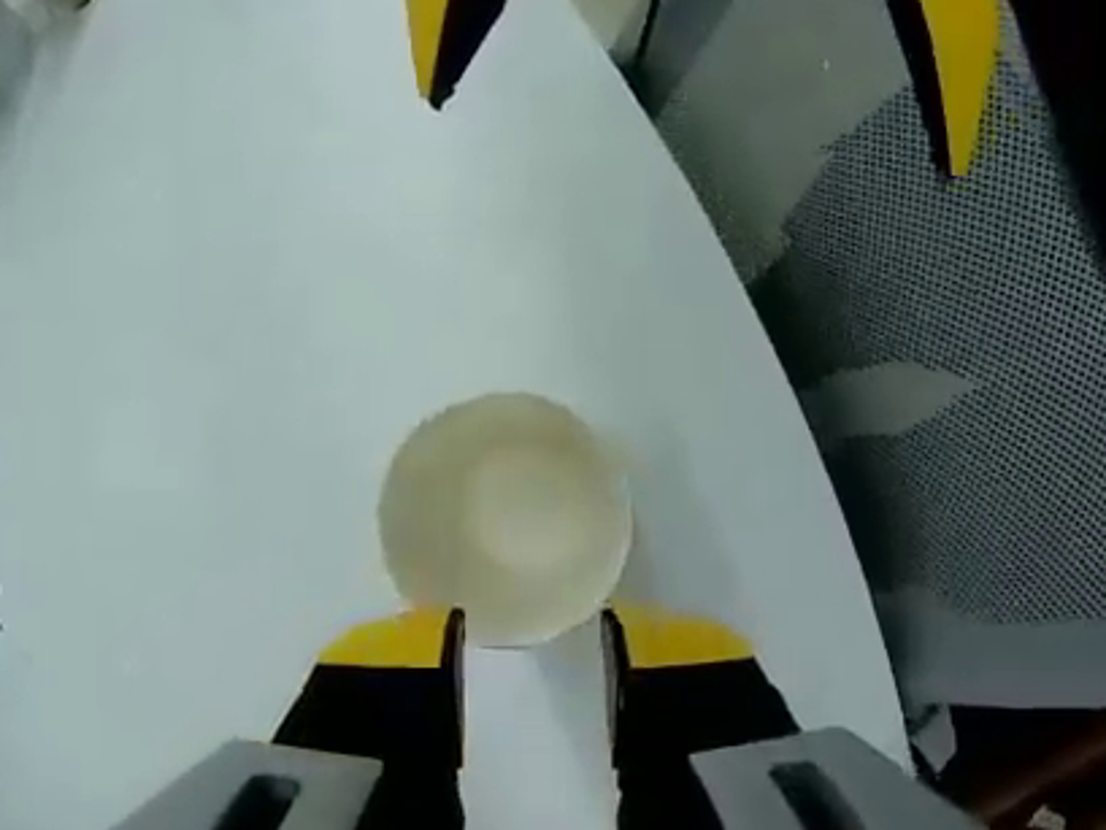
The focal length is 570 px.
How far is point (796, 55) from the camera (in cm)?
24.7
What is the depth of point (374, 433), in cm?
28.4
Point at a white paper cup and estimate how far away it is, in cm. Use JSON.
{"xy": [504, 517], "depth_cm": 16.9}
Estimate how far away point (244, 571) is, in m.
0.272
